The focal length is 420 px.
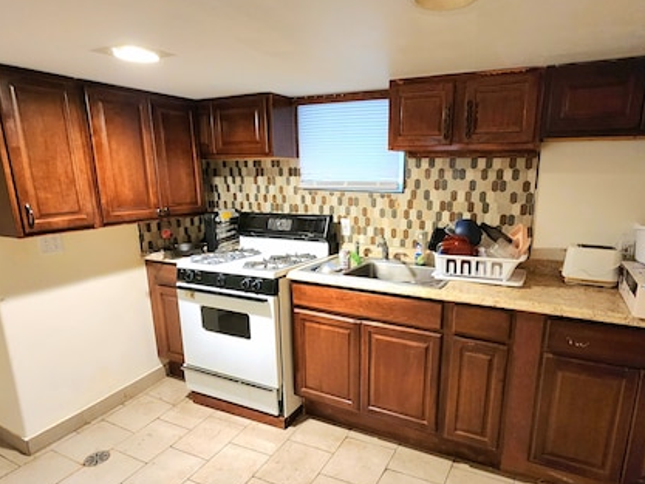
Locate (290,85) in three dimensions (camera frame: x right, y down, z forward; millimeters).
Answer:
(-175, -899, 2611)

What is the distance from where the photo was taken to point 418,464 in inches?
84.1

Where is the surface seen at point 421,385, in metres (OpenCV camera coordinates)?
(0.53, 0.77, 2.15)

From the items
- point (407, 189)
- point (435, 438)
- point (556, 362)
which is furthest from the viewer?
point (407, 189)

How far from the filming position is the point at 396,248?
108 inches

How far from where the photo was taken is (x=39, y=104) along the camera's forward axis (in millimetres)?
2239

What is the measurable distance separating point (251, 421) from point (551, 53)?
2.52 metres

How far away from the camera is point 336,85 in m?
2.60

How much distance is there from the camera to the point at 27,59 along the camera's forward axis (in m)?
2.02

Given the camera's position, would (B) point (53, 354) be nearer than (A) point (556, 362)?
No

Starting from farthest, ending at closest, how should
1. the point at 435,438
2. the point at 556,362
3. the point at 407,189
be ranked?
the point at 407,189 > the point at 435,438 > the point at 556,362

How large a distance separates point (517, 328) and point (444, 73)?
1322 millimetres

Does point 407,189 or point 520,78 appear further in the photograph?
point 407,189

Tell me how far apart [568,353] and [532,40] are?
1297 mm

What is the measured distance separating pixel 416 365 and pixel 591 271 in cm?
99

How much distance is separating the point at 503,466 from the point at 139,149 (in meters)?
2.74

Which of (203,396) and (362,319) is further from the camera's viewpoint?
(203,396)

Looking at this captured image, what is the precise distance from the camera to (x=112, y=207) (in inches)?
102

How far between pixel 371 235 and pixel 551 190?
3.64ft

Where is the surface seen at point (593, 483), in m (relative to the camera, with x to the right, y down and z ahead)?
(1.27, 1.13, 1.79)

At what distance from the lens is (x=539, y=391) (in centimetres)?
184

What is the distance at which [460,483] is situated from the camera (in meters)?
1.98

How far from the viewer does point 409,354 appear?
7.08ft
